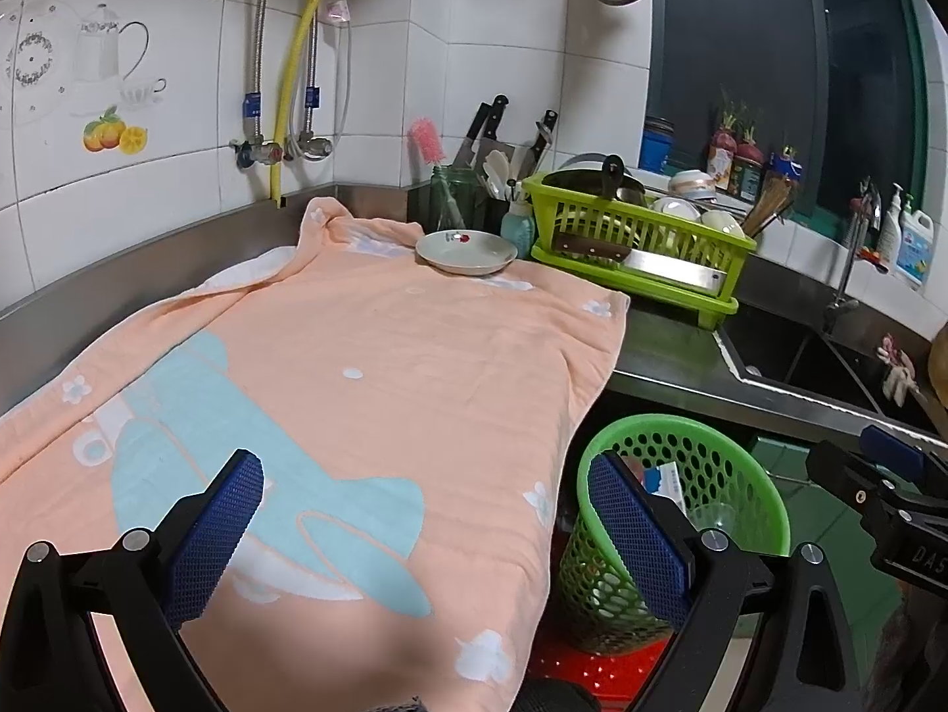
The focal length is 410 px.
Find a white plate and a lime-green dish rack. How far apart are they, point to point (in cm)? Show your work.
White plate: pixel (456, 251), depth ≈ 74.0 cm
Lime-green dish rack: pixel (570, 212), depth ≈ 60.6 cm
Difference in the image plane ≈ 18.2 cm
Depth difference = 74.0 - 60.6 = 13.4 cm
Total distance = √(difference in the image plane² + depth difference²) = √(18.2² + 13.4²) = 22.6 cm
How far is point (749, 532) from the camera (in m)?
0.32
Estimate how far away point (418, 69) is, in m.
0.69
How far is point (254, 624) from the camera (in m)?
0.18
